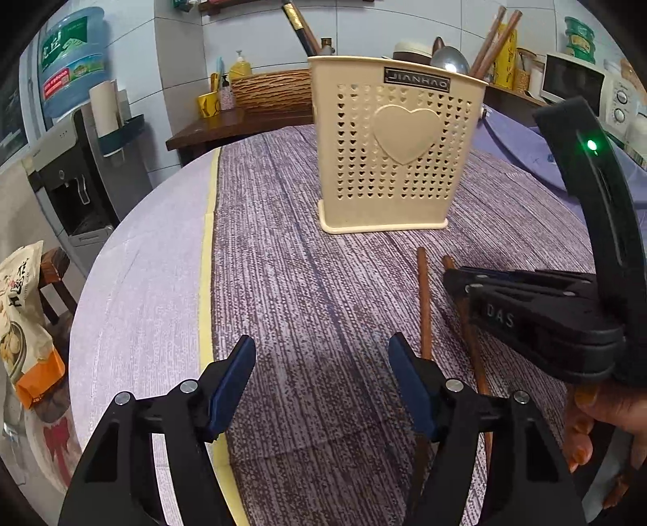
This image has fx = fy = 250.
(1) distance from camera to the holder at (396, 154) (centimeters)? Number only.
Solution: 17.3
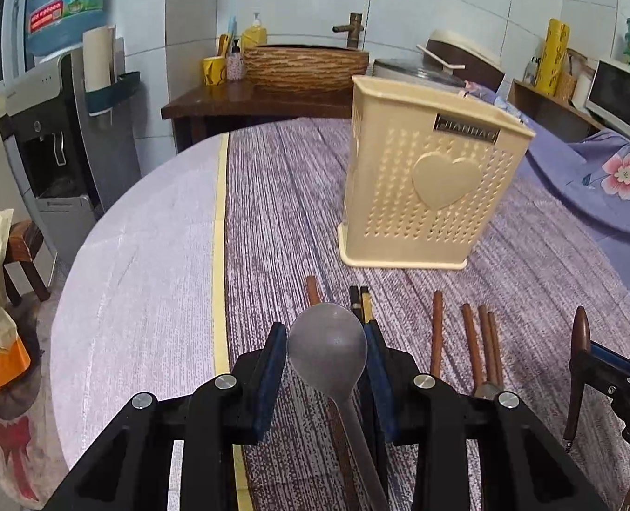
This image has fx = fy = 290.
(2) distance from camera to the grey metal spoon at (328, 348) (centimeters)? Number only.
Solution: 12.4
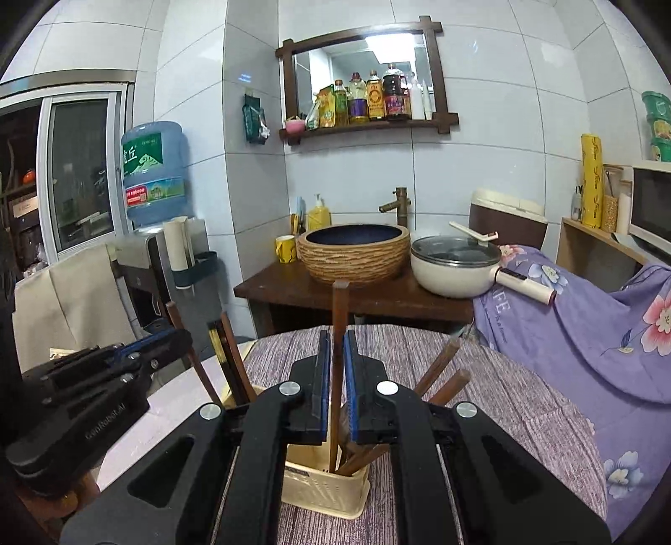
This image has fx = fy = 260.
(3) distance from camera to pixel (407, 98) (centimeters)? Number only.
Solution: 78.6
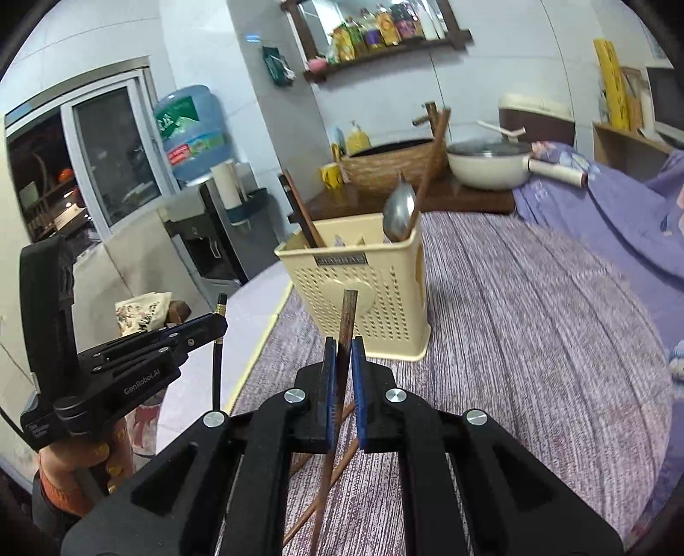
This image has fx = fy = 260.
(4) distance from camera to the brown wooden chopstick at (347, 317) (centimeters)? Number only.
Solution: 14.0
